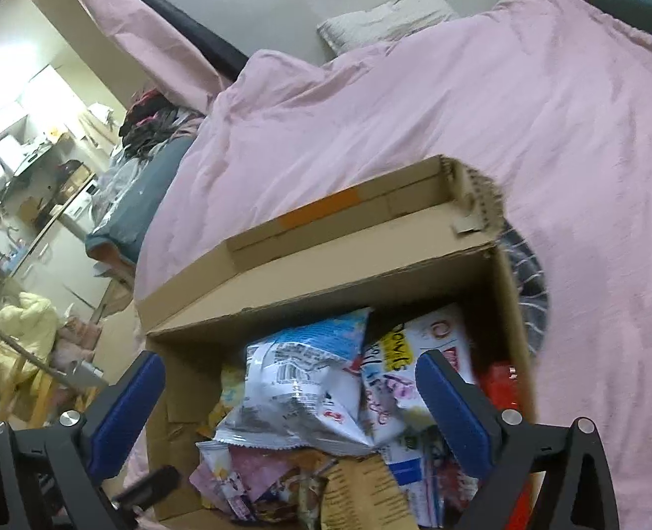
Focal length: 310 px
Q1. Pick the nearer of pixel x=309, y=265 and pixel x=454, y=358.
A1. pixel x=454, y=358

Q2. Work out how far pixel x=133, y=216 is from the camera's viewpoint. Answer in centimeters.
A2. 48.6

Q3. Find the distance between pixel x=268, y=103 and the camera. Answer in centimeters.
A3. 78.0

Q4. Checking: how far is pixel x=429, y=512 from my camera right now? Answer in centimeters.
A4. 15.3

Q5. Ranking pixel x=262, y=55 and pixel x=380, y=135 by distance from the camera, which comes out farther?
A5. pixel x=262, y=55

